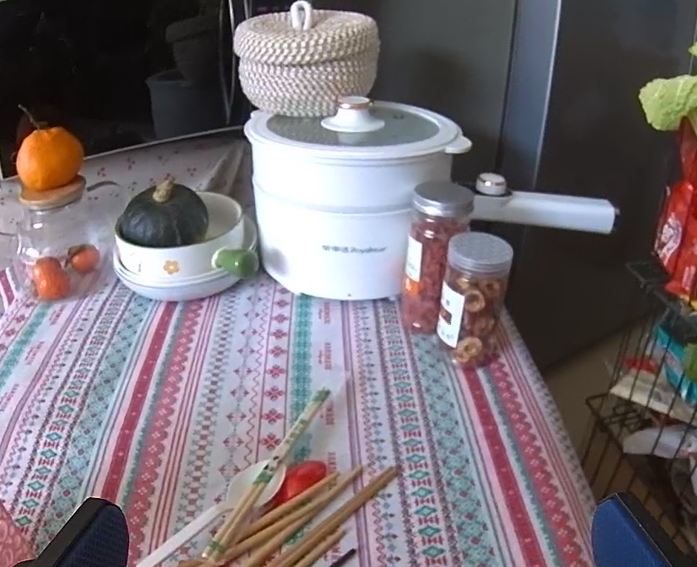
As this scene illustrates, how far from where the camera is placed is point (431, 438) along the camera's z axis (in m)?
0.445

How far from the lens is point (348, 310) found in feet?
1.992

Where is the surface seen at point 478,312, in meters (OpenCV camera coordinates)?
(0.119, 0.025, 0.494)

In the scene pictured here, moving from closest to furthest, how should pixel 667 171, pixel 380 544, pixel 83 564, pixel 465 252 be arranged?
1. pixel 83 564
2. pixel 380 544
3. pixel 465 252
4. pixel 667 171

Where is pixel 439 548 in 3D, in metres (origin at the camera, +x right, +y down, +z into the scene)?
(0.063, 0.185, 0.349)

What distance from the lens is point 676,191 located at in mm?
469

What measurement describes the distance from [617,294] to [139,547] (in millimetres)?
993

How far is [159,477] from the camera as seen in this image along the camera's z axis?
0.396m

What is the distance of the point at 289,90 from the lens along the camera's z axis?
58.9 centimetres

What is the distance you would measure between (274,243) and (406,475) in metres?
0.306

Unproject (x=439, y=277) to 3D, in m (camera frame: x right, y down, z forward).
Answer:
(0.090, -0.007, 0.539)

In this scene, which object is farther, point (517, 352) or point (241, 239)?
point (241, 239)

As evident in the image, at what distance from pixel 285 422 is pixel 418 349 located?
16.5cm

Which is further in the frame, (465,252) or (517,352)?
(517,352)

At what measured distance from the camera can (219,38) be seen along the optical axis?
0.724 m

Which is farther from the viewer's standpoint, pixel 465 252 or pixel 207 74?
pixel 207 74

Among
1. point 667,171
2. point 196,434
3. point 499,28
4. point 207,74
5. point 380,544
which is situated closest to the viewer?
point 380,544

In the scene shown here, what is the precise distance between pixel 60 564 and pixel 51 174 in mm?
589

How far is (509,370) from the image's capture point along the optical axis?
52.7cm

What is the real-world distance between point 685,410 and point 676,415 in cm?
1.6

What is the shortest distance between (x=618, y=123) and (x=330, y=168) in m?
0.524

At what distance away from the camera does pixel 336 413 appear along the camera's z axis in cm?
47.2

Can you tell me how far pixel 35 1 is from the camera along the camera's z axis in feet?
1.783
